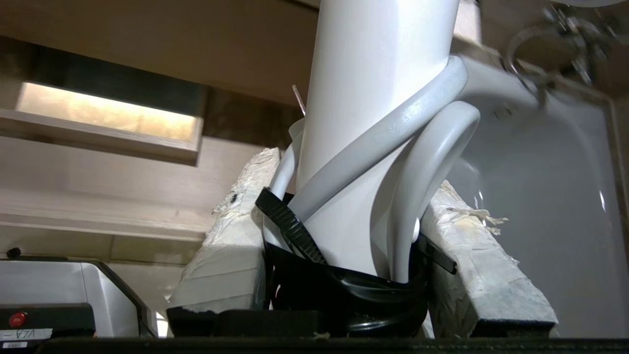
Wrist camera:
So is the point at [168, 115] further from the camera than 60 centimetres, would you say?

yes

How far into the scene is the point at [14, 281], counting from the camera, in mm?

624 millimetres

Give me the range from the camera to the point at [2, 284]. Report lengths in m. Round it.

0.62 metres

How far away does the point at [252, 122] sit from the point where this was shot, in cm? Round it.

89 centimetres

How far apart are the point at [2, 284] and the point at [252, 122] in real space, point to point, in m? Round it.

0.63 metres

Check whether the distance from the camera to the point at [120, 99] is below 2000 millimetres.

yes

